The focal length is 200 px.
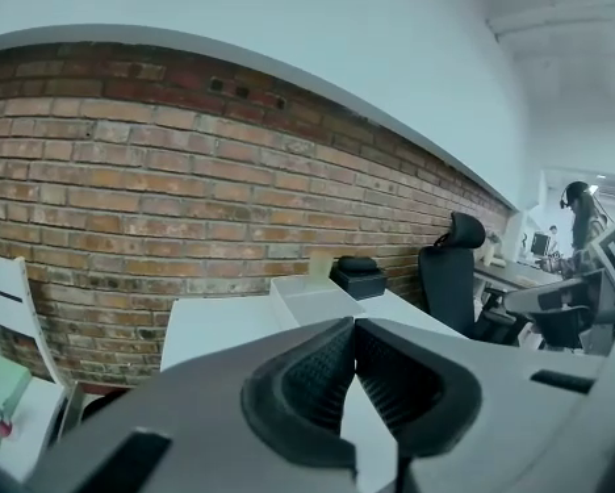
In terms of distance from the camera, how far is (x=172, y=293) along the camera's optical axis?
1.864ft

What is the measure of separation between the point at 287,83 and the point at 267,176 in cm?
30.0

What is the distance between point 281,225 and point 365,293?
398 millimetres

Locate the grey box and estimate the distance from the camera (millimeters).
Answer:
[308, 304], 522 millimeters

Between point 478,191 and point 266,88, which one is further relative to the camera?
point 478,191

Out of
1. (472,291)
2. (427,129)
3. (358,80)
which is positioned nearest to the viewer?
(358,80)

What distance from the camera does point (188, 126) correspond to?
45.4 centimetres

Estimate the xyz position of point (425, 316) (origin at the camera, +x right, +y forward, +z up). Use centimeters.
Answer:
(41.6, 62.9, -26.8)

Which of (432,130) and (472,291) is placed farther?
(472,291)

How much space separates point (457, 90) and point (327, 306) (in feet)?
3.713

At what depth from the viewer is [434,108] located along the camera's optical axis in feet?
1.898

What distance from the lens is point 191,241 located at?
0.551 m

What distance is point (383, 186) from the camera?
30.00 inches

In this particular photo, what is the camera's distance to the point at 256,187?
57.7 cm

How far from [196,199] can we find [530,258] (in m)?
4.550

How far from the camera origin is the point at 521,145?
1.205 metres

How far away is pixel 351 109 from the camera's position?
601 millimetres

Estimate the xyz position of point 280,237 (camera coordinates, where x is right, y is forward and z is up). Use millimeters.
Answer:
(-88, 656, 29)
